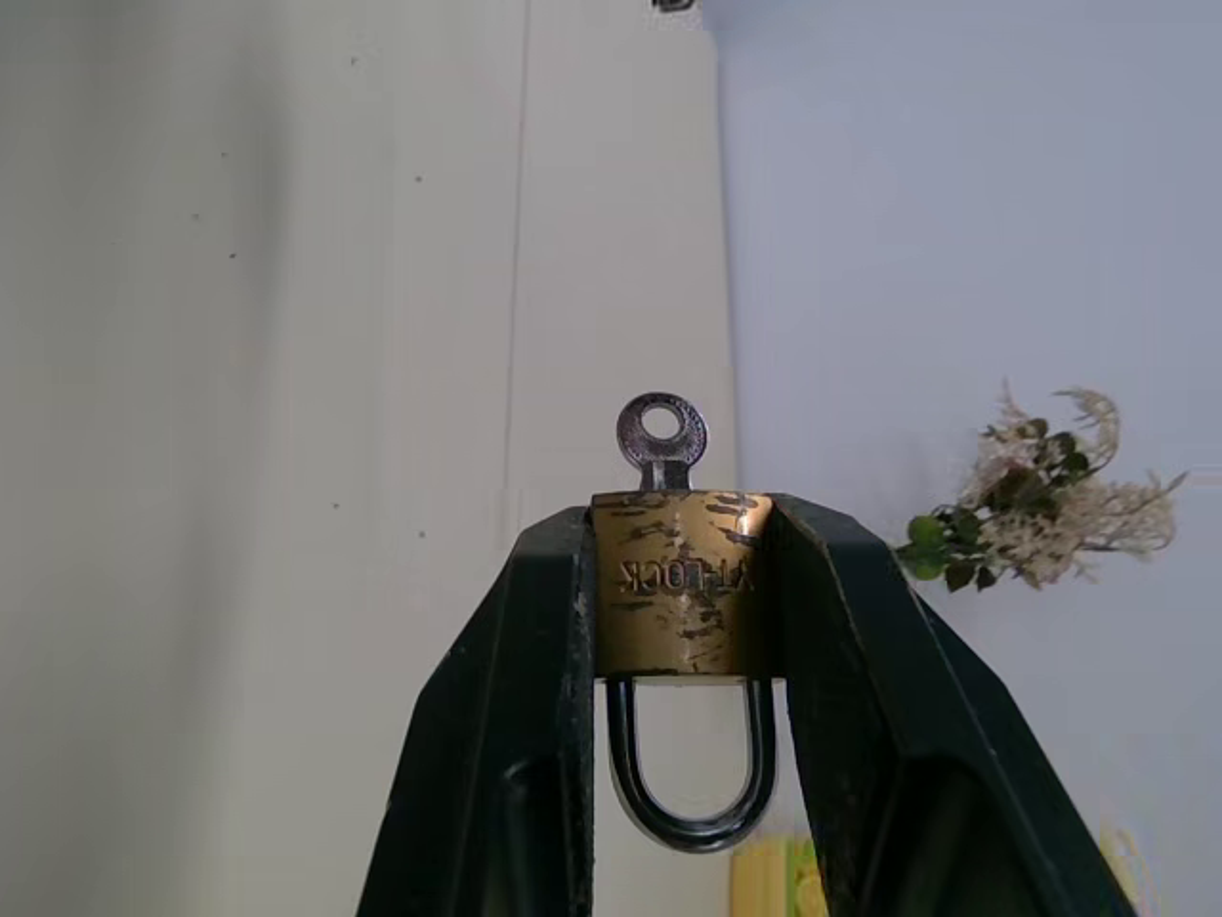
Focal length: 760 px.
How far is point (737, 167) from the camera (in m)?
0.773
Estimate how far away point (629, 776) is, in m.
0.097
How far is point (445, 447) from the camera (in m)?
0.295
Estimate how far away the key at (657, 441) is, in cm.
11.0
